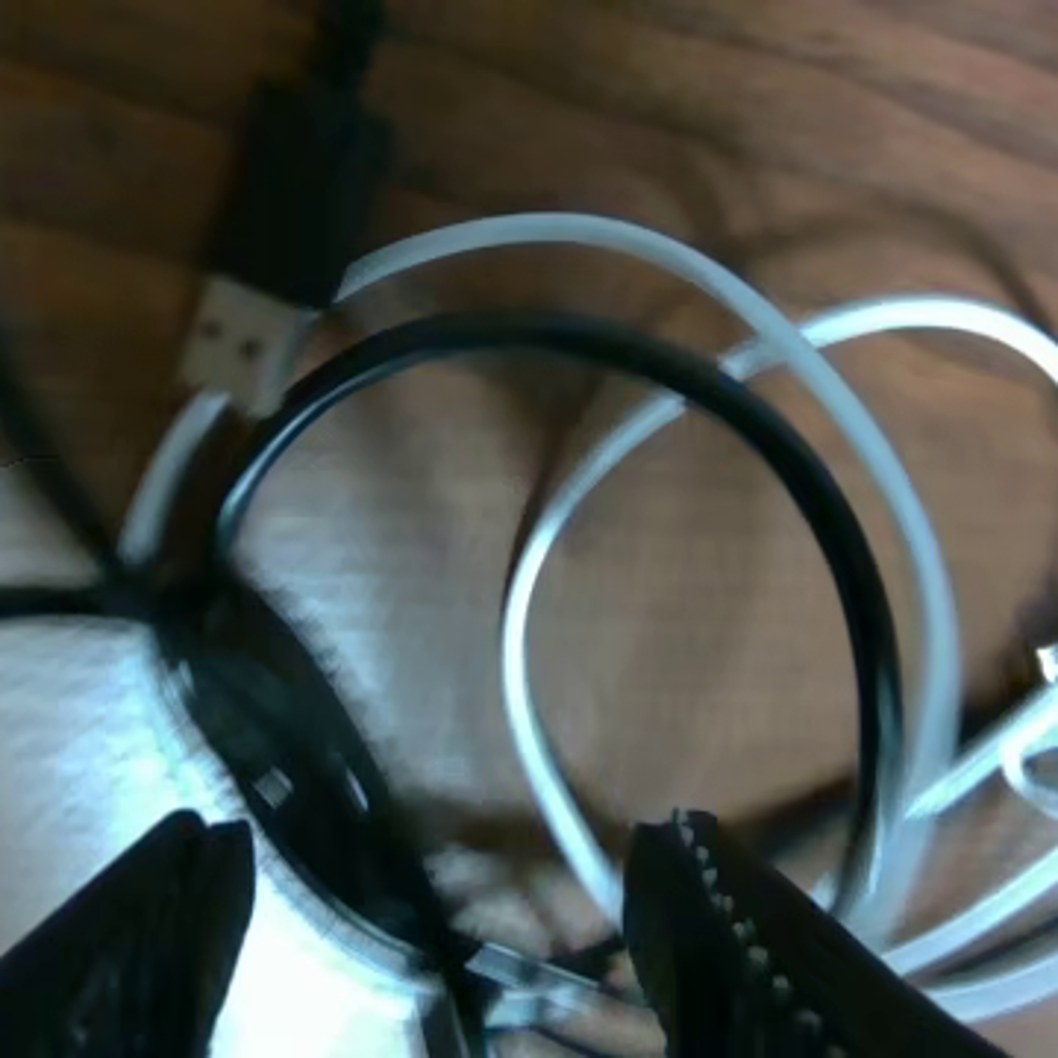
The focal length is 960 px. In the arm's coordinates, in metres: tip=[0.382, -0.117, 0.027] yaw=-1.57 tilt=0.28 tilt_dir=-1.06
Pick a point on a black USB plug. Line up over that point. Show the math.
Black USB plug: at (312, 145)
Spot straight below the gripper: (370, 698)
Error right in the image ≈ -0.007 m
Error up in the image ≈ 0.069 m
Image right, in the arm's axes = (cos(yaw), sin(yaw)) = (cos(-1.57), sin(-1.57)) = (0.001, -1.000)
Image up, in the arm's axes = (-sin(yaw), cos(yaw)) = (1.000, 0.001)
Move = error right * image right + error up * image up = -0.007 * (0.001, -1.000) + 0.069 * (1.000, 0.001) = (0.069, 0.007) m
Target = tip + move = (0.382, -0.117) + (0.069, 0.007) = (0.451, -0.110) m
Distance to move = sqrt(0.069^2 + 0.007^2) = 0.069 m
Lined up before the move (within 0.02 m)? 0.069 >= 0.02, so no
